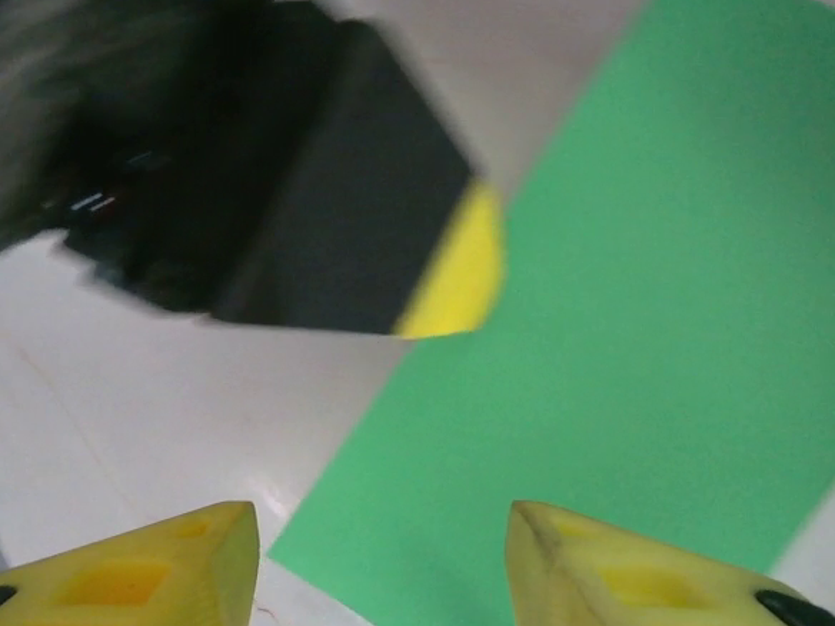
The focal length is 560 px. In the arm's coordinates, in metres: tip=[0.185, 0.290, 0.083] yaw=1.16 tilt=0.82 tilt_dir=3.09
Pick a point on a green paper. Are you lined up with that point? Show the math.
Green paper: pixel (642, 388)
Going straight down, the gripper lands at: (472, 517)
Error right in the image ≈ 0.048 m
Error up in the image ≈ 0.034 m
Image right, in the arm's axes = (cos(yaw), sin(yaw)) = (cos(1.16), sin(1.16)) = (0.399, 0.917)
Image up, in the arm's axes = (-sin(yaw), cos(yaw)) = (-0.917, 0.399)
Move = error right * image right + error up * image up = 0.048 * (0.399, 0.917) + 0.034 * (-0.917, 0.399) = (-0.012, 0.058) m
New position = tip + move = (0.185, 0.290) + (-0.012, 0.058) = (0.173, 0.348) m
Length of the move = sqrt((-0.012)^2 + 0.058^2) = 0.059 m
Lined up (within 0.02 m)? 0.059 >= 0.02, so no
